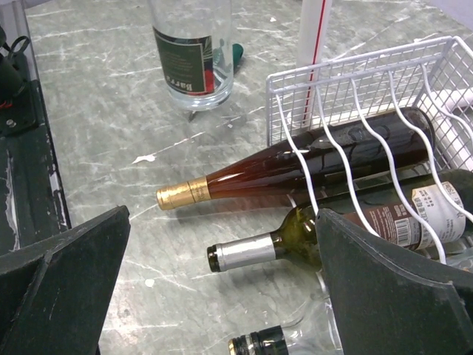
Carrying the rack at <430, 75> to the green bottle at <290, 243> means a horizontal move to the left in the frame.
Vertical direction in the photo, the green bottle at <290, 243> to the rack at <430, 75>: up.
